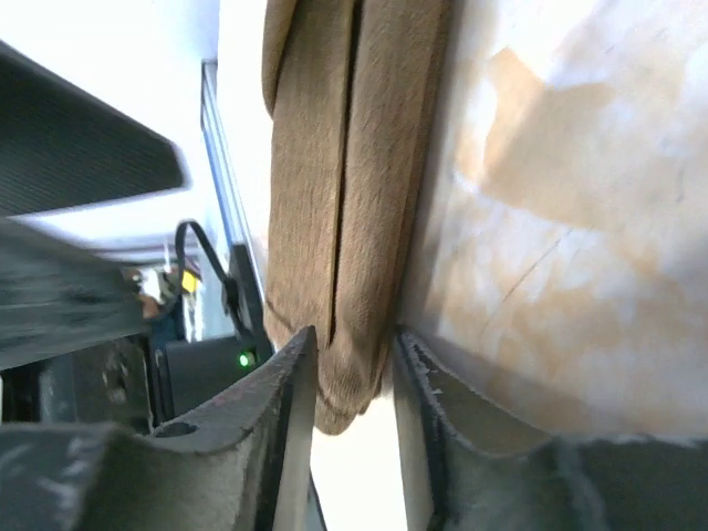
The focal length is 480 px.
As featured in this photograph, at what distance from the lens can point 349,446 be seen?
21.4 cm

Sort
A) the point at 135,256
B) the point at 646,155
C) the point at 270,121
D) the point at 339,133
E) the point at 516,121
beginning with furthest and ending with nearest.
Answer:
the point at 135,256 → the point at 270,121 → the point at 339,133 → the point at 516,121 → the point at 646,155

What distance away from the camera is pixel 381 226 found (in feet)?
0.408

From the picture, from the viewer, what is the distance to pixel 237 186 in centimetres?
38.6

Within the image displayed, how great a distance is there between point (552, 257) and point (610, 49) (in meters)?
0.037

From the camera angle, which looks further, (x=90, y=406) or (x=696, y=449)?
(x=90, y=406)

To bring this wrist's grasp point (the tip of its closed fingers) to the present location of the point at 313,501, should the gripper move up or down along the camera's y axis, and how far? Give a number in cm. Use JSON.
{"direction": "down", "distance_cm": 11.8}

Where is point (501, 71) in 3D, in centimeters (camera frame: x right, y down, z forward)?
(3.1, -4.0, 9.8)

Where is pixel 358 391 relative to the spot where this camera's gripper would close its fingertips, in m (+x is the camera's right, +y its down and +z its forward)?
(0.001, 0.018, 0.003)

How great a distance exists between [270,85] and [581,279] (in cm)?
11.8

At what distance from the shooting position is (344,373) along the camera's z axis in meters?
0.152

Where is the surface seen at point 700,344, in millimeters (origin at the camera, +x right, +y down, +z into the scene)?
(50, 11, 67)

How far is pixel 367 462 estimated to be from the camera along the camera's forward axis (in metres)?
0.195

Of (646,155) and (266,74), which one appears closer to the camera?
(646,155)

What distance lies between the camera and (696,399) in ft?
0.224

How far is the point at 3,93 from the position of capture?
109 millimetres

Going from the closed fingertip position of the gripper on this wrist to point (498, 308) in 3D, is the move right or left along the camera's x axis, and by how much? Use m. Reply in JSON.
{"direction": "right", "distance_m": 0.032}

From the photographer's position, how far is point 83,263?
7.8 cm

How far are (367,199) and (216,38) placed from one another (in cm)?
41.2

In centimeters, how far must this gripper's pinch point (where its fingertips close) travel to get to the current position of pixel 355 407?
2.5

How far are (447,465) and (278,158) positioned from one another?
0.458ft

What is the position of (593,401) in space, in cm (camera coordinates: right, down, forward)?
(4.4, 2.5, 8.6)

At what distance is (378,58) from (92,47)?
1.418ft

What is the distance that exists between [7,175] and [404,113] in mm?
97

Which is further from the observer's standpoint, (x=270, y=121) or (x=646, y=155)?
(x=270, y=121)

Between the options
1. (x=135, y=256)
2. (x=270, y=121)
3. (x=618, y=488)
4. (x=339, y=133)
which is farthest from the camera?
(x=135, y=256)

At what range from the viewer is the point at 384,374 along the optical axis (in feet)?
0.548
